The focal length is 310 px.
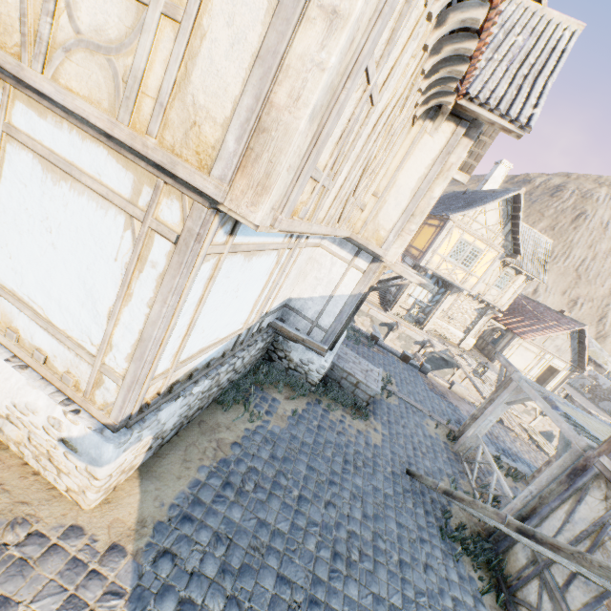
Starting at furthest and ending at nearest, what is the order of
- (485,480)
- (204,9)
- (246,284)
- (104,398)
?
(485,480) → (246,284) → (104,398) → (204,9)

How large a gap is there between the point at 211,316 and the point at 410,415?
822 cm

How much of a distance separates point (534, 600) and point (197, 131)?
8368 millimetres

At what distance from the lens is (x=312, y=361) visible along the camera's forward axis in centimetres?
795

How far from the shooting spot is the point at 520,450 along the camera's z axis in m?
12.1

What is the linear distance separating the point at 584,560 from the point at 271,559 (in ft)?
12.0

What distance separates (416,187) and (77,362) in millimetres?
6311

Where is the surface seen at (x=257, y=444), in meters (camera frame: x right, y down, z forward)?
(-0.92, 2.64, 5.80)

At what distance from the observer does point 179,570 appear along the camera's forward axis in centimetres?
362

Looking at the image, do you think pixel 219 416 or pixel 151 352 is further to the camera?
pixel 219 416

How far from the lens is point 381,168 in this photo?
546 cm

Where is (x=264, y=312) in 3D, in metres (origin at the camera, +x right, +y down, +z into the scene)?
(-0.88, 0.16, 6.64)

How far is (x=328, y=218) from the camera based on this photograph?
13.9ft

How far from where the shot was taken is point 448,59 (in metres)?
4.25

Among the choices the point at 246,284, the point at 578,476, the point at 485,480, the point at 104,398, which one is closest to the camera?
the point at 104,398

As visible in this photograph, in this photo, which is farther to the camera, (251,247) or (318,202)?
(251,247)

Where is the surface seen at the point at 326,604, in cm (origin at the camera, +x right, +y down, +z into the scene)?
(27, 400, 408)

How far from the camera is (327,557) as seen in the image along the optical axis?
464cm

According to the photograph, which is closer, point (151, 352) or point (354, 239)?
point (151, 352)

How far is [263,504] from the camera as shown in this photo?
484cm

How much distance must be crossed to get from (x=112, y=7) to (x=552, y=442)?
102 ft

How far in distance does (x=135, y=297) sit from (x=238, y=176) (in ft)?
5.66

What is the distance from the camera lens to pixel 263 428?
20.5ft
